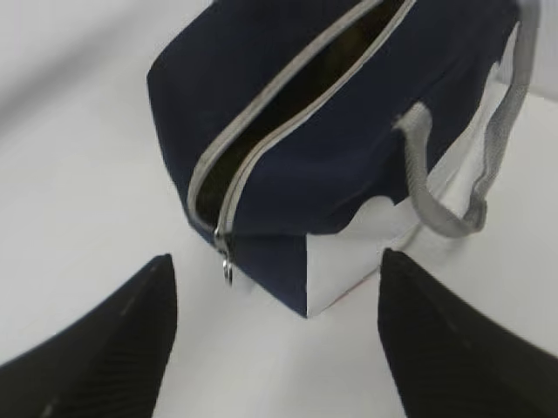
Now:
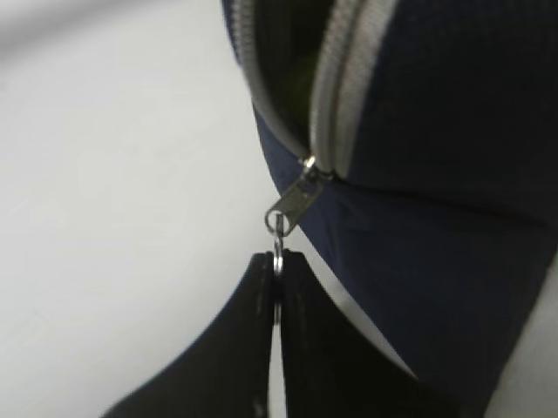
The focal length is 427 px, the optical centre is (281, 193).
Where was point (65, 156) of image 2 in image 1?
[54, 224]
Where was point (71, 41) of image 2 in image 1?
[9, 133]
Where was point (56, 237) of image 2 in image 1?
[76, 276]
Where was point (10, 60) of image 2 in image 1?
out of view
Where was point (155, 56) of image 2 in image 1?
[86, 136]
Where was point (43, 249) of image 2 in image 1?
[71, 285]
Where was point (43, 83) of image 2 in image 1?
[5, 173]
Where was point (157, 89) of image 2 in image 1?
[99, 162]
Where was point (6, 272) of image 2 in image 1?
[53, 305]
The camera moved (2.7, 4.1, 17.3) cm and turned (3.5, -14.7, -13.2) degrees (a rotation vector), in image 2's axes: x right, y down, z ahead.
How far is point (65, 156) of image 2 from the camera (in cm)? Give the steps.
In image 1: (54, 224)
Lens distortion: small
Corrected for the turn = (54, 224) rotated by (-3.5, 14.7, 13.2) degrees = (175, 210)
Disparity in x = 175 - 65 = 110 px
Pixels from centre = 175 - 281 = -106 px
Depth = (focal length * move right - pixels from centre * move ahead) / disparity = (427 * 2.7 - (-106) * 17.3) / 110 = (1152.9 - (-1833.8)) / 110 = 2986.7 / 110 = 27.2 cm
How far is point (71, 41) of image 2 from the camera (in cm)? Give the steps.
In image 1: (9, 133)
Lens distortion: small
Corrected for the turn = (9, 133) rotated by (-3.5, 14.7, 13.2) degrees = (160, 123)
Disparity in x = 160 - 71 = 89 px
Pixels from centre = 160 - 281 = -121 px
Depth = (focal length * move right - pixels from centre * move ahead) / disparity = (427 * 2.7 - (-121) * 17.3) / 89 = (1152.9 - (-2093.3)) / 89 = 3246.2 / 89 = 36.5 cm
